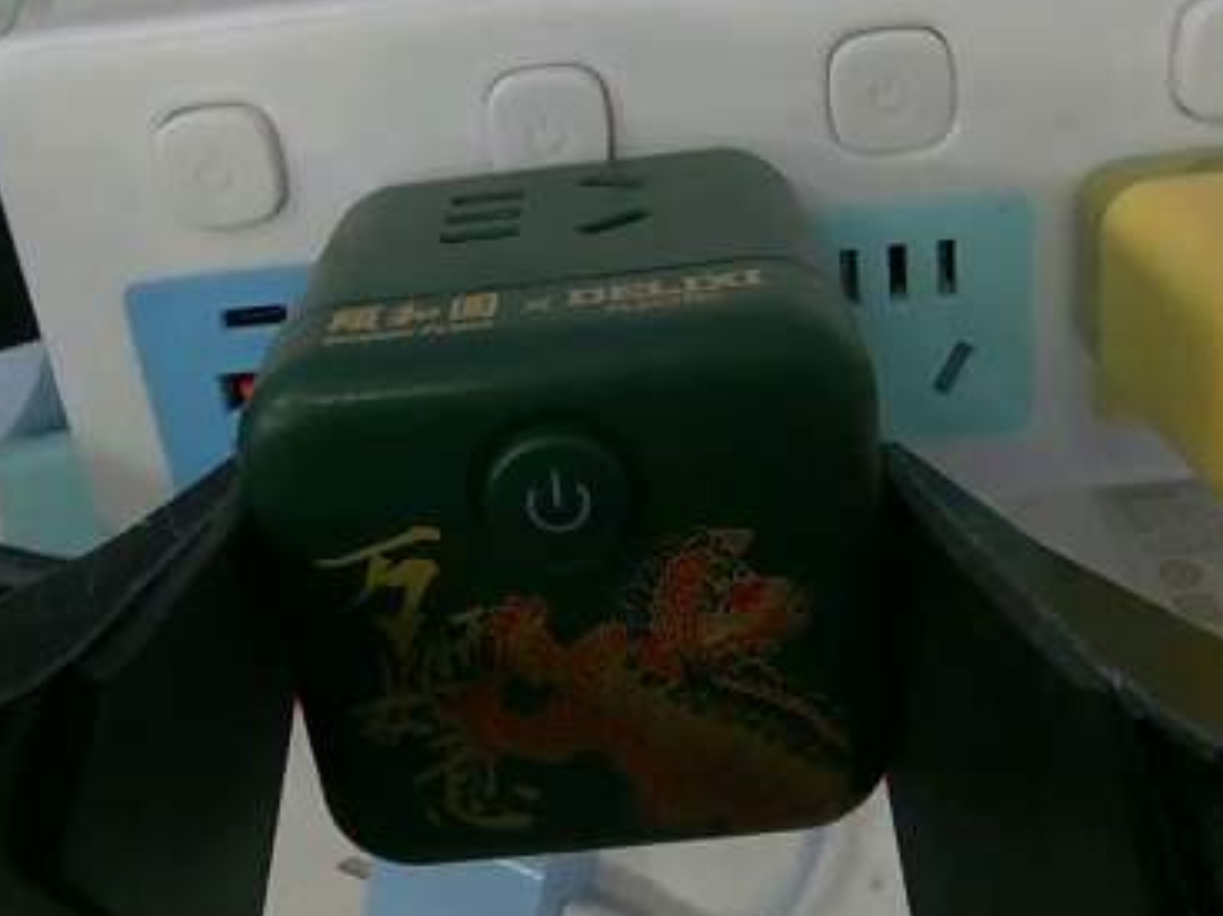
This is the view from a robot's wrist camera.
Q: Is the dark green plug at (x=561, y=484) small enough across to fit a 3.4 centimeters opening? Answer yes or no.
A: no
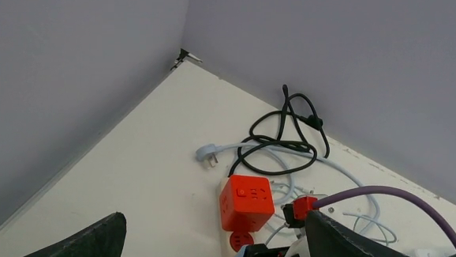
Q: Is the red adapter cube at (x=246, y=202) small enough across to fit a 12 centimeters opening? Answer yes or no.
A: yes
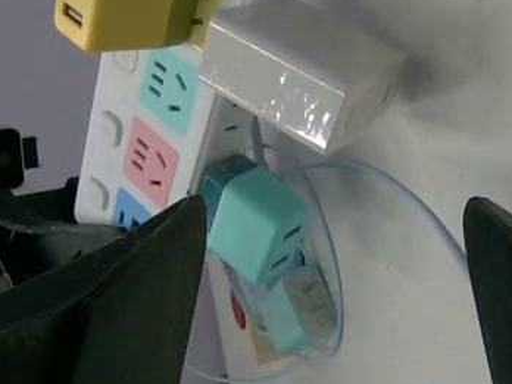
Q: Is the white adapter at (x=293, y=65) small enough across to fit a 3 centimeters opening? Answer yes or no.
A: no
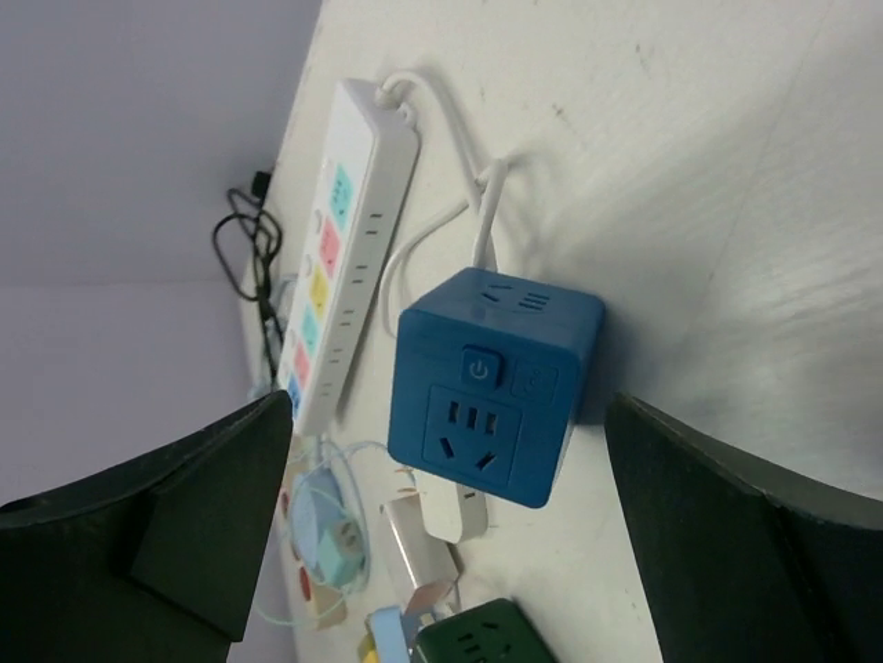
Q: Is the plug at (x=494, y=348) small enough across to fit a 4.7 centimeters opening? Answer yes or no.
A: no
